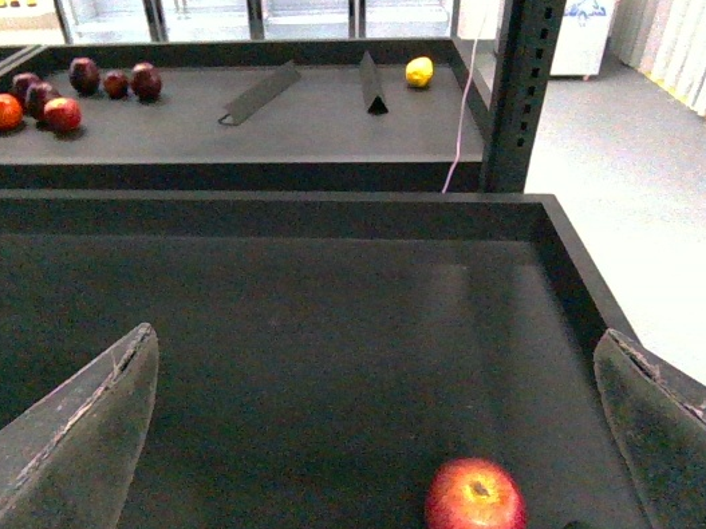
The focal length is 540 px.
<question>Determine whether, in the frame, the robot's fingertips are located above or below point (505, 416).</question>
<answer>above</answer>
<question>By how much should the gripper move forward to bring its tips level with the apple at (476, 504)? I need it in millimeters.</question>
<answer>174 millimeters</answer>
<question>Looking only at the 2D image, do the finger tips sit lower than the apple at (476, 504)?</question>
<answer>no</answer>
